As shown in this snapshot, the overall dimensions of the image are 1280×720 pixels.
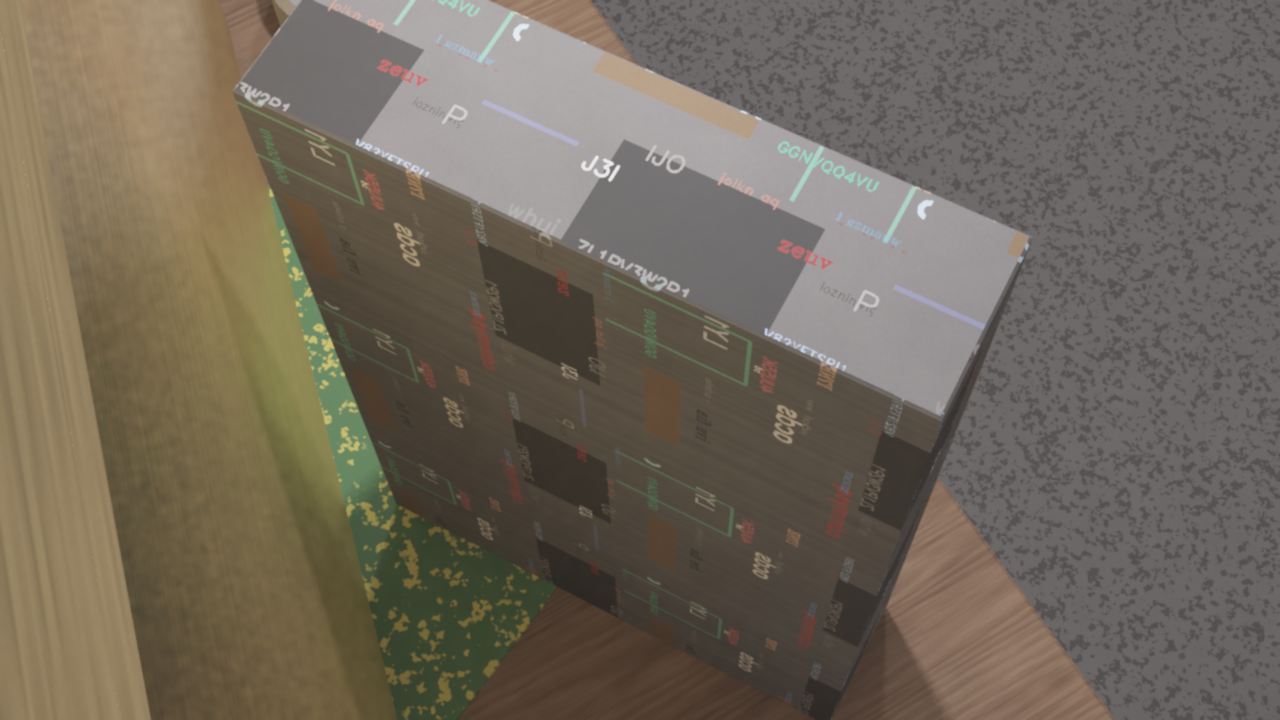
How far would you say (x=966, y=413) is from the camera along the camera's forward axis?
1.382 meters

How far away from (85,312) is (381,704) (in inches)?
14.13

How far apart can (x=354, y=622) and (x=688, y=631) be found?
126mm

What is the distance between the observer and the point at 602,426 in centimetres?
49.8

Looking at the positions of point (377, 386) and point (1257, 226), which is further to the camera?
point (1257, 226)

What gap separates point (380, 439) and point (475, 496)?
0.132 feet

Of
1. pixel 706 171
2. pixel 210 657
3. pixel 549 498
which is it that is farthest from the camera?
pixel 549 498

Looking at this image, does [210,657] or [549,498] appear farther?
[549,498]

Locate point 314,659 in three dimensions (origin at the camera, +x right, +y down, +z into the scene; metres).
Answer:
(-0.084, 0.077, 0.443)

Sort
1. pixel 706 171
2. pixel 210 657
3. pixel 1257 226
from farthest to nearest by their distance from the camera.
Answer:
pixel 1257 226, pixel 706 171, pixel 210 657

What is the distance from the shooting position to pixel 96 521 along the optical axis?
0.248m

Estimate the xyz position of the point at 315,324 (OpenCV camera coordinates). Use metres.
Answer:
(-0.138, -0.015, 0.728)

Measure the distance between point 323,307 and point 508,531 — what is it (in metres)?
0.146

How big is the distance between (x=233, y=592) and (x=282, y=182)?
15.5cm

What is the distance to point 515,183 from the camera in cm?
41.4

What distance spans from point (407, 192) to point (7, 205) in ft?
0.532

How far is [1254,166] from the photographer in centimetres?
147.8

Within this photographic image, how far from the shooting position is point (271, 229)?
0.710m

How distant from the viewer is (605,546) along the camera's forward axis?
598 mm

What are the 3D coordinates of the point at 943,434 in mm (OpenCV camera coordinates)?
(76, 19, 431)

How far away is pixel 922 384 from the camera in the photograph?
1.281 ft

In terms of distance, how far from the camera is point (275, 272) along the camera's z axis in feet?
2.192

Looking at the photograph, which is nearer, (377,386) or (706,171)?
(706,171)
